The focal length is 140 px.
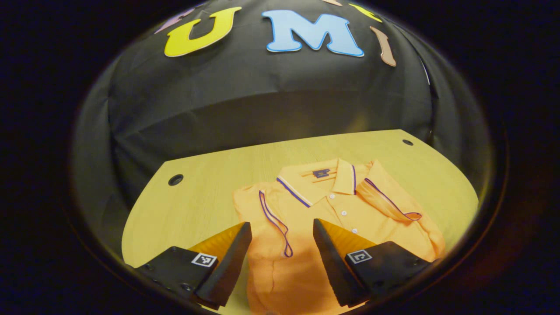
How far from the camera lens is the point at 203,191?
0.946ft

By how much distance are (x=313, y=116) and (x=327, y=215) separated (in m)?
0.381

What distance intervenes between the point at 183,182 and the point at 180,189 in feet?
0.102

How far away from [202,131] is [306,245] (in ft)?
1.704

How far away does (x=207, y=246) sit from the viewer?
79mm

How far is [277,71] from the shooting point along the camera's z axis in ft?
1.202

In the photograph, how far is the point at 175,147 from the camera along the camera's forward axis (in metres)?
0.480

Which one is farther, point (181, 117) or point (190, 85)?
point (181, 117)

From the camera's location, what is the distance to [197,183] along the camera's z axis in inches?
12.37

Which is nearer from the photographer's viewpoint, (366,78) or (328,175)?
(328,175)

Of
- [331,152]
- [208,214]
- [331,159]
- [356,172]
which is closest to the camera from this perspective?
[208,214]

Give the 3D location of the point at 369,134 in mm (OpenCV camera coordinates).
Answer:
(353, -118, 468)

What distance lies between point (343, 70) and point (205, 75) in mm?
489

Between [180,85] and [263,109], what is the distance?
350mm

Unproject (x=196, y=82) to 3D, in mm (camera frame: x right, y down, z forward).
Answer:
(-300, -317, 354)

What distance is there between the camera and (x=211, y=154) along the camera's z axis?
0.443m

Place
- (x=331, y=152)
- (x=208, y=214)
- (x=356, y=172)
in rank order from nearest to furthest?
(x=208, y=214), (x=356, y=172), (x=331, y=152)

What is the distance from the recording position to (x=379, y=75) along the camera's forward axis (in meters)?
0.369

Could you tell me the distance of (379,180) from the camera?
0.774 feet

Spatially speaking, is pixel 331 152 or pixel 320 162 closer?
pixel 320 162

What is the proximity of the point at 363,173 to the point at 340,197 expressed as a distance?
3.73 inches

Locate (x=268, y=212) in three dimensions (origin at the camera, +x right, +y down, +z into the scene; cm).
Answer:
(-2.2, 9.8, 22.0)

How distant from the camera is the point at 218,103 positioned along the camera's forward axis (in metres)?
0.409
